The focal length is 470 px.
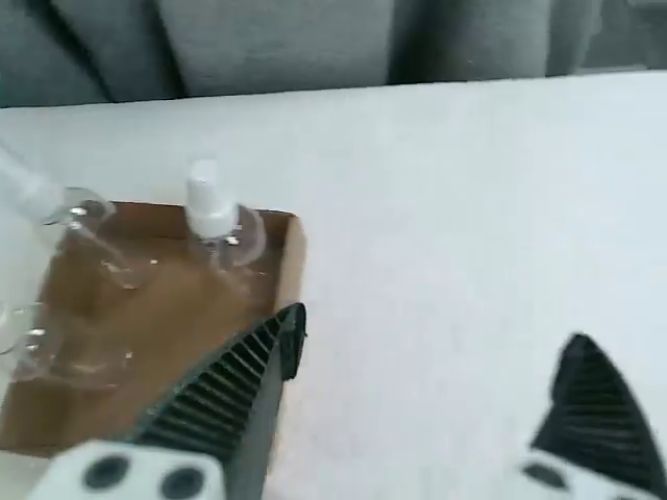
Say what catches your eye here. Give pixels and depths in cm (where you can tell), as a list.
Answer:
- box (287, 260): 32.5 cm
- corner bottle (213, 215)

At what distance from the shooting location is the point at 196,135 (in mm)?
398

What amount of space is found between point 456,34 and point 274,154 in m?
0.22

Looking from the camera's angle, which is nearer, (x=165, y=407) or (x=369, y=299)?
(x=165, y=407)

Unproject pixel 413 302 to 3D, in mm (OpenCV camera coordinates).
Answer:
(51, 37, 333)

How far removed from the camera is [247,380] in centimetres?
10.0

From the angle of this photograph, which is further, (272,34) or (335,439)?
(272,34)

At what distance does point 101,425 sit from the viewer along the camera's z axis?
0.33m

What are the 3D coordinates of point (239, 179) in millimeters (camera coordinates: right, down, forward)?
(-83, -57, 381)

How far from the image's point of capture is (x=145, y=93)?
19.82 inches

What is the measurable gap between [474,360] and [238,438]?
25.6 centimetres

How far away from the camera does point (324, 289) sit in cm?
34.4

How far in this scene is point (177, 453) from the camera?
7.6cm

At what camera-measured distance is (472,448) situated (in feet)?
0.98

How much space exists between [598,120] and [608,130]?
12 mm

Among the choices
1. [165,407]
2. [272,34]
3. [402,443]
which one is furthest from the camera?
[272,34]

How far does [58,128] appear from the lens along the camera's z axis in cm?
42.4

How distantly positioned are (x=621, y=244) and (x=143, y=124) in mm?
393
